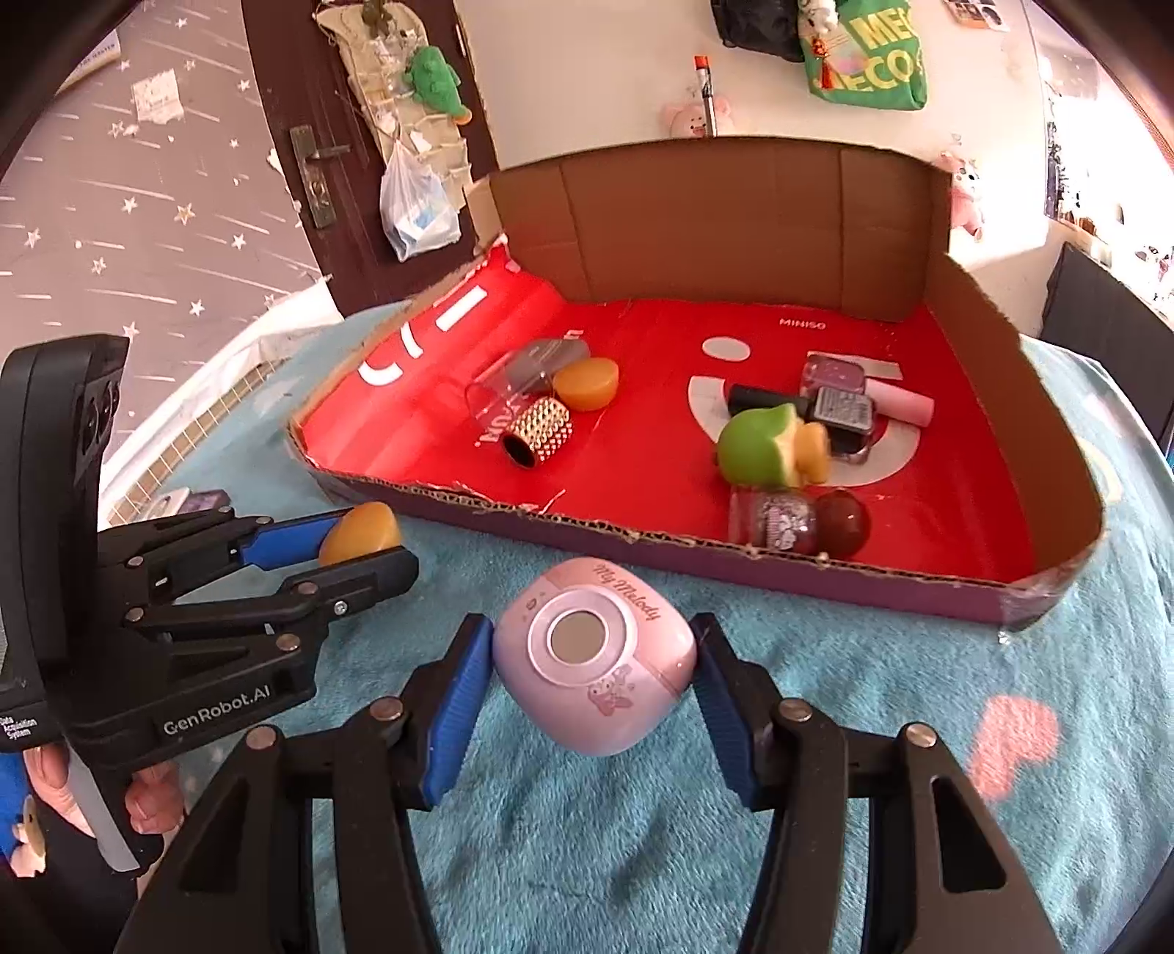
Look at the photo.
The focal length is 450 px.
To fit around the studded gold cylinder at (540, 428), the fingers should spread 0.025 metres.
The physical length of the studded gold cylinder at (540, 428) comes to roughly 0.037 metres.
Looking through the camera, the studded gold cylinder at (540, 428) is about 0.214 metres away.
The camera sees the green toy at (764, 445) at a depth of 0.164 metres.
